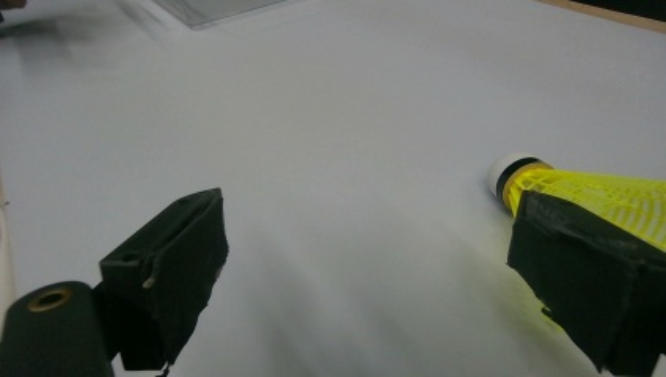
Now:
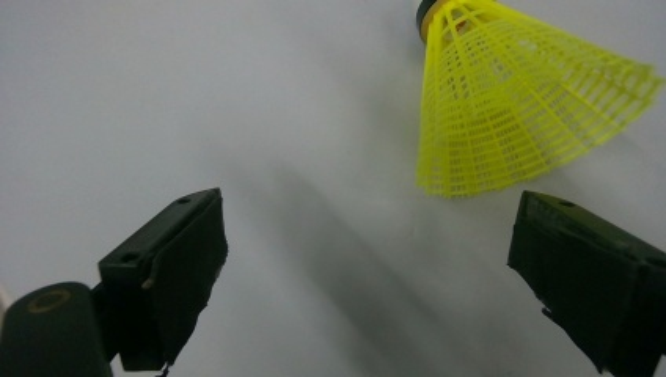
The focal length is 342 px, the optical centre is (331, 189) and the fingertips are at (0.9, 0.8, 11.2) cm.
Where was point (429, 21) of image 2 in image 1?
[507, 191]
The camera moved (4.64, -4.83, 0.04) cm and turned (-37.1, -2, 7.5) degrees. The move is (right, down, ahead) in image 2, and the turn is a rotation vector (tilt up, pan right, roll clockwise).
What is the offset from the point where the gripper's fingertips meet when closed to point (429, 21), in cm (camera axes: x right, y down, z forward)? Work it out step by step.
In image 1: (507, 191)
Lens distortion: small
With the camera's turn undone = (507, 191) rotated by (37.1, 2, -7.5) degrees = (556, -105)
Parallax in x = 556 - 429 = 127 px
Pixels from centre = 556 - 331 = 225 px
Depth = (focal length × move right - pixels from centre × move ahead) / parallax = (342 × 4.64 - 225 × 0.04) / 127 = (1586.88 - 9) / 127 = 1577.88 / 127 = 12.4 cm
Right of the camera = (x - centre x) × depth / focal length = (429 - 331) × 12.4 / 342 = 3.6 cm
Down from the camera = (y - centre y) × depth / focal length = (21 - 189) × 12.4 / 342 = -6.1 cm
From the fingertips = (right, down, depth) - fingertips = (3.6, -6.1, 12.4) - (0.9, 0.8, 11.2) = (2.7, -6.9, 1.2) cm
Between the fingers? no
